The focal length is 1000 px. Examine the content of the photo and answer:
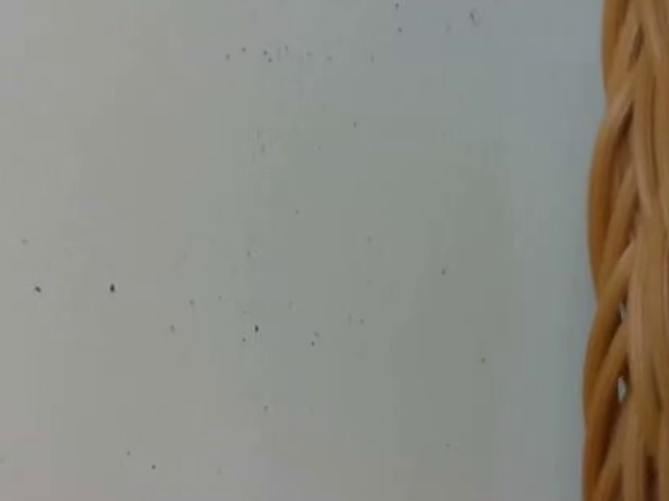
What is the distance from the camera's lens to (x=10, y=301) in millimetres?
206

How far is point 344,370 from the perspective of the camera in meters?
0.236

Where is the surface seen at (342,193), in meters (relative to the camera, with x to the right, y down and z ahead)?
(0.002, -0.013, 0.238)

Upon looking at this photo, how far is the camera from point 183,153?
222mm

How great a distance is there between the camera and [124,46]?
0.219 meters

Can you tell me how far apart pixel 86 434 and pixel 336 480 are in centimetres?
5.9

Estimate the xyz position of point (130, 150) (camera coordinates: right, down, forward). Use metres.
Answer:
(-0.043, -0.021, 0.217)

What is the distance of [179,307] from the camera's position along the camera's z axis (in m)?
0.220

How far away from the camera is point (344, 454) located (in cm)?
23.6

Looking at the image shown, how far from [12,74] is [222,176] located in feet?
0.152

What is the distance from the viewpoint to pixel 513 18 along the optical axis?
0.263 meters

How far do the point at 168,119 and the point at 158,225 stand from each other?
2.3 cm

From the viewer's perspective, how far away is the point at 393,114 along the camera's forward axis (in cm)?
24.5

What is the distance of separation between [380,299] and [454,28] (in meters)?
0.071

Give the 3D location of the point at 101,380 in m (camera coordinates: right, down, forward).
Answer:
(-0.048, 0.027, 0.213)

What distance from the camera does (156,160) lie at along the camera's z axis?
8.65 inches

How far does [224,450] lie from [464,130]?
0.325ft

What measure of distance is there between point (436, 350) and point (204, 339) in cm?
5.9
